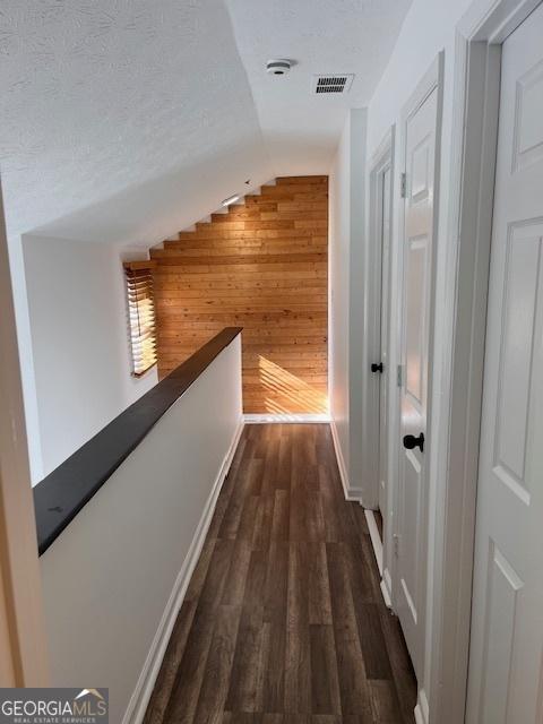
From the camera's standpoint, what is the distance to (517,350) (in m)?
1.15

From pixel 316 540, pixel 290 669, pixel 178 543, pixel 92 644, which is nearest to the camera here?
pixel 92 644

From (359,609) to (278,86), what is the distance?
2.54 m

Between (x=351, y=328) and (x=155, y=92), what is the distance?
71.3 inches

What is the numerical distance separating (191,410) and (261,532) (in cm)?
86

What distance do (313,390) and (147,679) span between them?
3981 mm

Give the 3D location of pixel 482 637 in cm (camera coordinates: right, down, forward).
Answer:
(57, 74, 139)

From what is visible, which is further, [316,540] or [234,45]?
[316,540]

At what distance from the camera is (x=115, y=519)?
1563mm

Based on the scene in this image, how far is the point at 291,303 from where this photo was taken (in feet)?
18.2

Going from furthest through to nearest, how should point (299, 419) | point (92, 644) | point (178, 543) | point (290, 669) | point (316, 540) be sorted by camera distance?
1. point (299, 419)
2. point (316, 540)
3. point (178, 543)
4. point (290, 669)
5. point (92, 644)

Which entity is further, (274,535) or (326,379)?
(326,379)

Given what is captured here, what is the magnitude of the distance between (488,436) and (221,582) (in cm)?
170

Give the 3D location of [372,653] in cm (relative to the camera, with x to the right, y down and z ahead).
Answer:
(40, 115, 203)

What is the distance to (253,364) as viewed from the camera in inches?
222

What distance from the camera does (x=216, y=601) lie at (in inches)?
93.9

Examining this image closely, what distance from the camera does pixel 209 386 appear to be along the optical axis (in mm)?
3416

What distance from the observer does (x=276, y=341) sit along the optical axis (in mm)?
5598

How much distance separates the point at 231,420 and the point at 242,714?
2766 millimetres

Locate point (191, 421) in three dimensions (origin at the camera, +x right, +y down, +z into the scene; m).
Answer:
(-0.43, 0.32, 2.79)

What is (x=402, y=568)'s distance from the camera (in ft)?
6.93

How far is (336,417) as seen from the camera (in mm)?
4566

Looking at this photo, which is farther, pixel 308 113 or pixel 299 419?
pixel 299 419
